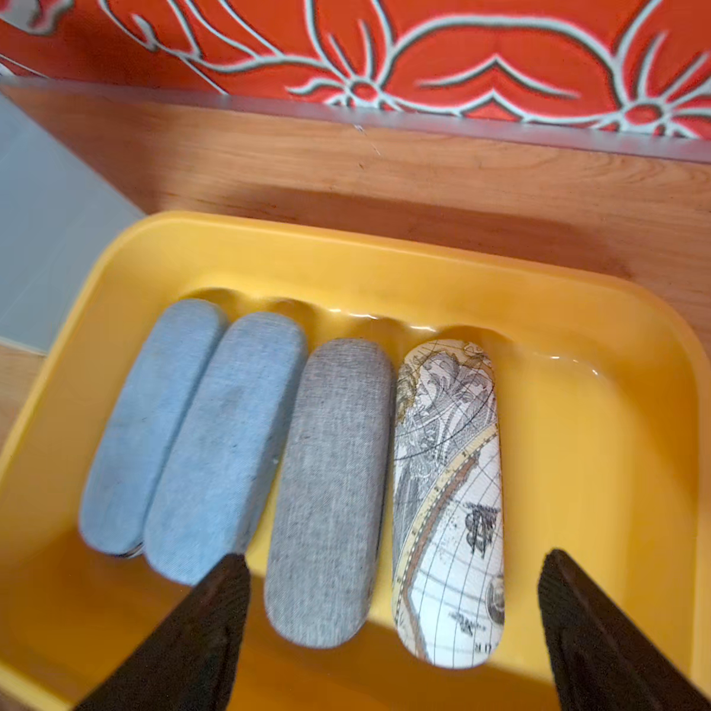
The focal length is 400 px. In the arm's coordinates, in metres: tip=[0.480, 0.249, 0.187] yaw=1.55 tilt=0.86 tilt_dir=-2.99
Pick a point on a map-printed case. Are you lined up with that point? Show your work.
Map-printed case: pixel (447, 491)
Going straight down, the gripper lands at: (442, 546)
Offset right in the image ≈ 0.003 m
Offset up in the image ≈ 0.025 m
Image right, in the arm's axes = (cos(yaw), sin(yaw)) = (cos(1.55), sin(1.55)) = (0.021, 1.000)
Image up, in the arm's axes = (-sin(yaw), cos(yaw)) = (-1.000, 0.021)
Move = offset right × image right + offset up × image up = 0.003 × (0.021, 1.000) + 0.025 × (-1.000, 0.021) = (-0.025, 0.004) m
Target = tip + move = (0.480, 0.249) + (-0.025, 0.004) = (0.455, 0.253) m
Length of the move = √((-0.025)² + 0.004²) = 0.025 m
Lined up (within 0.02 m)? 0.025 ≥ 0.02, so no
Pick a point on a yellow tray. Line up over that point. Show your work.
Yellow tray: pixel (393, 244)
Going straight down, the gripper lands at: (442, 546)
Offset right in the image ≈ -0.020 m
Offset up in the image ≈ 0.147 m
Image right, in the arm's axes = (cos(yaw), sin(yaw)) = (cos(1.55), sin(1.55)) = (0.021, 1.000)
Image up, in the arm's axes = (-sin(yaw), cos(yaw)) = (-1.000, 0.021)
Move = offset right × image right + offset up × image up = -0.020 × (0.021, 1.000) + 0.147 × (-1.000, 0.021) = (-0.147, -0.017) m
Target = tip + move = (0.480, 0.249) + (-0.147, -0.017) = (0.333, 0.232) m
Length of the move = √((-0.147)² + (-0.017)²) = 0.148 m
Lined up already (within 0.02 m)? 0.148 ≥ 0.02, so no
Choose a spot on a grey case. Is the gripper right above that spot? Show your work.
Grey case: pixel (330, 486)
Going straight down, the gripper lands at: (442, 546)
Offset right in the image ≈ -0.062 m
Offset up in the image ≈ 0.028 m
Image right, in the arm's axes = (cos(yaw), sin(yaw)) = (cos(1.55), sin(1.55)) = (0.021, 1.000)
Image up, in the arm's axes = (-sin(yaw), cos(yaw)) = (-1.000, 0.021)
Move = offset right × image right + offset up × image up = -0.062 × (0.021, 1.000) + 0.028 × (-1.000, 0.021) = (-0.029, -0.061) m
Target = tip + move = (0.480, 0.249) + (-0.029, -0.061) = (0.451, 0.188) m
Length of the move = √((-0.029)² + (-0.061)²) = 0.068 m
Lined up (within 0.02 m)? 0.068 ≥ 0.02, so no
